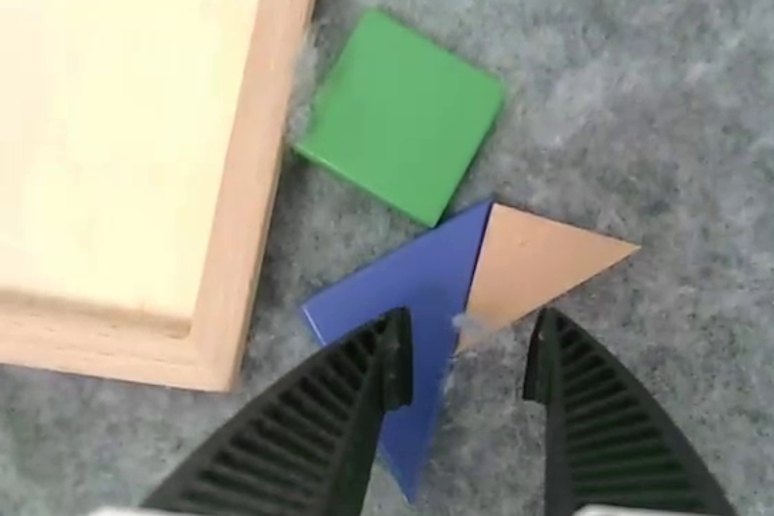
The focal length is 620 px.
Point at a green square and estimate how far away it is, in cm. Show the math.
Position in the image: (404, 111)
Edge pixels: (328, 75), (472, 157)
Span in pixels = sqrt((472 - 328)^2 + (157 - 75)^2) = 166 px
Actual span: about 3.6 cm
Depth = focal length * actual span / span in pixels = 620 * 3.6 / 166 = 13.4 cm
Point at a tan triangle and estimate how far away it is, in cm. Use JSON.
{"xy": [535, 258], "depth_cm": 13.9}
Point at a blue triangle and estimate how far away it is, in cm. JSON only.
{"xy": [425, 277], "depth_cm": 13.5}
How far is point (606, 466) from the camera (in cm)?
8.9
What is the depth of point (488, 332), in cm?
13.8
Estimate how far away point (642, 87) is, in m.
0.151
